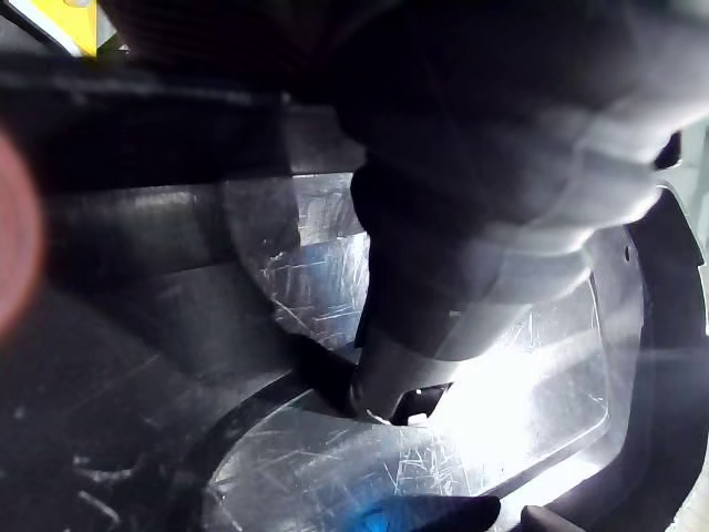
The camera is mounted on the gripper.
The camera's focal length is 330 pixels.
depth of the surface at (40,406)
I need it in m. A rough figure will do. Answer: Somewhere near 0.09m.
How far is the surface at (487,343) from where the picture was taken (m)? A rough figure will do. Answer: Roughly 0.08m from the viewpoint.
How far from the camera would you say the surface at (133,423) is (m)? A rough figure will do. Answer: Its depth is about 0.11m.
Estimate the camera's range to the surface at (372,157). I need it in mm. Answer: Roughly 67mm.
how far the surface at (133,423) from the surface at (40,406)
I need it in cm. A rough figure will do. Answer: They're about 3cm apart.
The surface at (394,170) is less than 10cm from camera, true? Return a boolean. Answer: true
